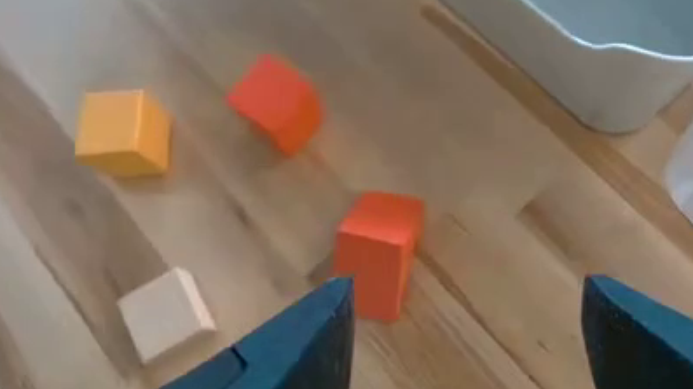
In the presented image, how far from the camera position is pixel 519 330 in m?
0.236

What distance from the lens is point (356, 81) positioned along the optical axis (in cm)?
29.1

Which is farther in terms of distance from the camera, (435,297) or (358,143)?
(358,143)

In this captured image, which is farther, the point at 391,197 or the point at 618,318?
the point at 391,197

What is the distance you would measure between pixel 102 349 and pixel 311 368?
0.721ft

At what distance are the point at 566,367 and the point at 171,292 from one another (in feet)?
0.567

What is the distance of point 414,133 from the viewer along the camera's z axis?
27.7 centimetres

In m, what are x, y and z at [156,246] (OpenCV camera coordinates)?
(-0.088, 0.025, 0.279)

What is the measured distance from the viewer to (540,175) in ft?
0.846

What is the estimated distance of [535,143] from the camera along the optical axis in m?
0.263

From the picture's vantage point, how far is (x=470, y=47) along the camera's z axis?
28.7 cm

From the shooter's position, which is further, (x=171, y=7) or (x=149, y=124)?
(x=171, y=7)

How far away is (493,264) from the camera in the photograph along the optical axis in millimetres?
248

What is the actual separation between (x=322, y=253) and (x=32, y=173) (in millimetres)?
154

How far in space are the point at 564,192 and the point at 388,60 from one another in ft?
0.367

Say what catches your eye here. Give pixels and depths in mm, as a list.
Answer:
- orange cube (123, 131): 268 mm
- light wood cube (166, 314): 255 mm

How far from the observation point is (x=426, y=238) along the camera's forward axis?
0.847 feet

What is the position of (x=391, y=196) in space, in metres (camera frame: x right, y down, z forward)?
(0.022, 0.001, 0.267)
